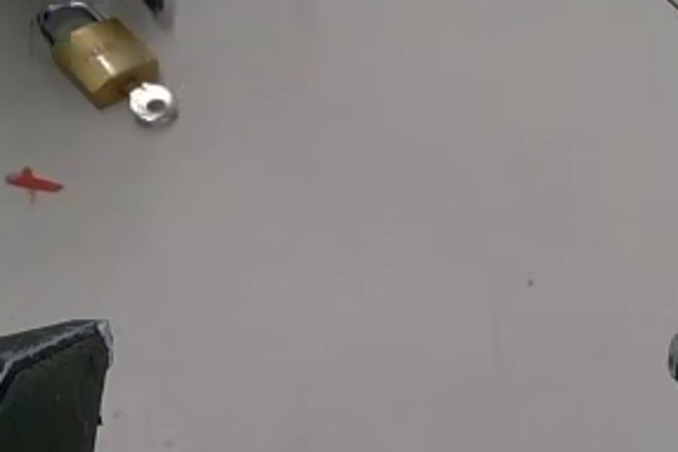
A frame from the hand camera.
How far should the jaws open to grab the small brass padlock @ (95, 48)? Reply in plain English. -> 0.022 m, roughly.
What distance separates the small brass padlock @ (95, 48) from the camera? Reply in plain English. -> Its depth is about 0.269 m.
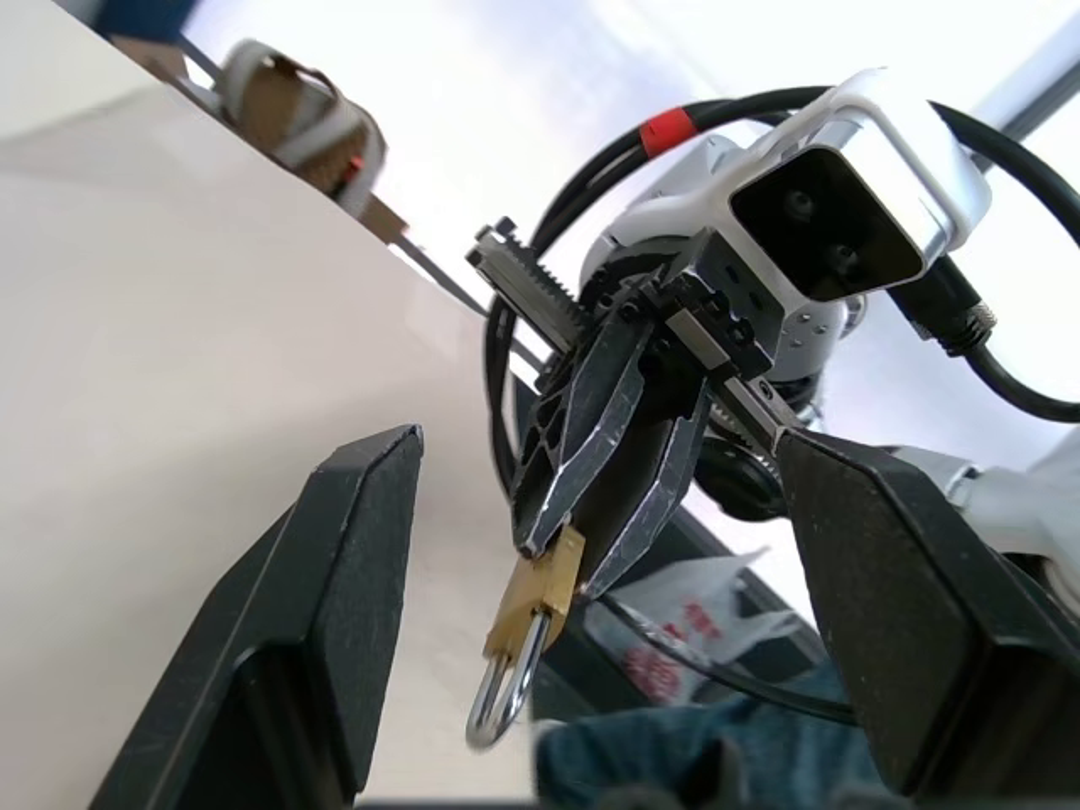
How far should the jaws open to grab the brass padlock @ (537, 598)? Reply in plain English. -> 0.011 m, roughly.
What distance separates the brass padlock @ (537, 598) from the camera? Reply in plain English. -> Its depth is about 0.119 m.
